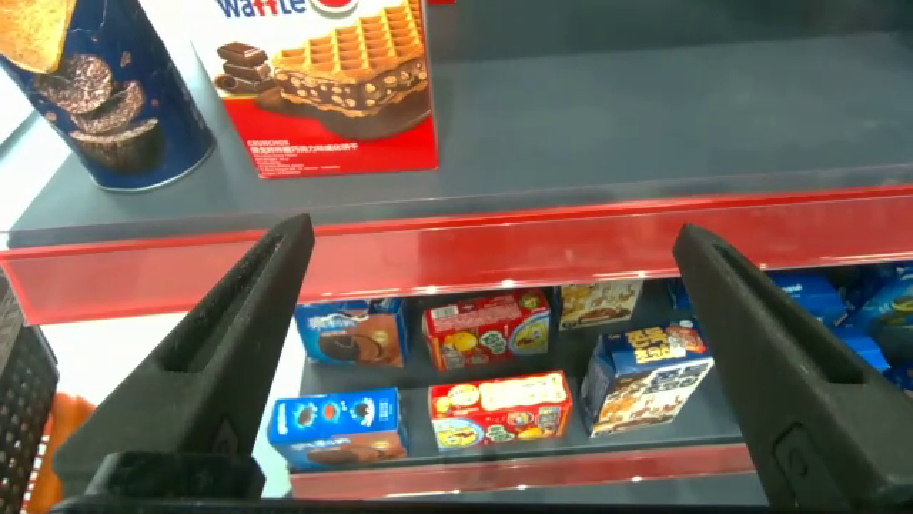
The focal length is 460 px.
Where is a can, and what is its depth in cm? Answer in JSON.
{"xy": [87, 59], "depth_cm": 19.0}
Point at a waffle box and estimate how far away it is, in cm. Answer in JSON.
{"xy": [315, 63], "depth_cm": 19.2}
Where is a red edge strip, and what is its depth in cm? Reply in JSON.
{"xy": [721, 459], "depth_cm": 55.9}
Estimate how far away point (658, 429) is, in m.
0.552
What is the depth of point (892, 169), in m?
0.226
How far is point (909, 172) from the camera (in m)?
0.226
